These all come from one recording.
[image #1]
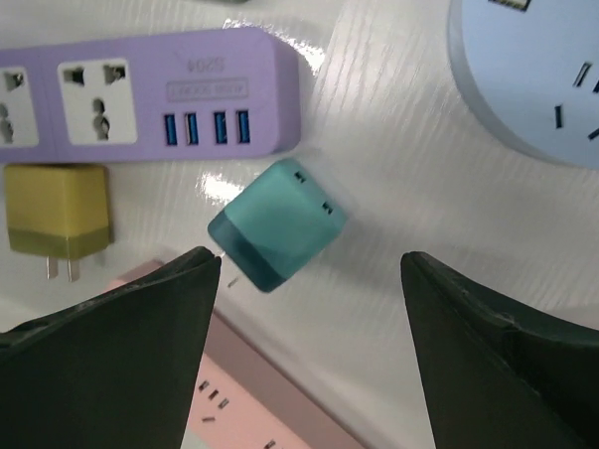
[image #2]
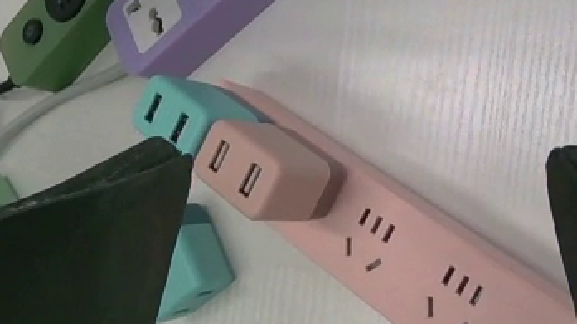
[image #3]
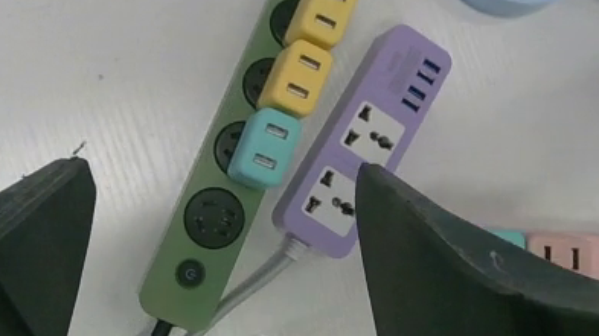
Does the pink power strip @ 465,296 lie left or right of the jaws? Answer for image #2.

Right

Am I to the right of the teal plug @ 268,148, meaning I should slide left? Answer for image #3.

No

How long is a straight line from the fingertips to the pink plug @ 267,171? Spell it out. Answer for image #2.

Four inches

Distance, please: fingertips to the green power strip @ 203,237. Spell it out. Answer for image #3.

Nine inches

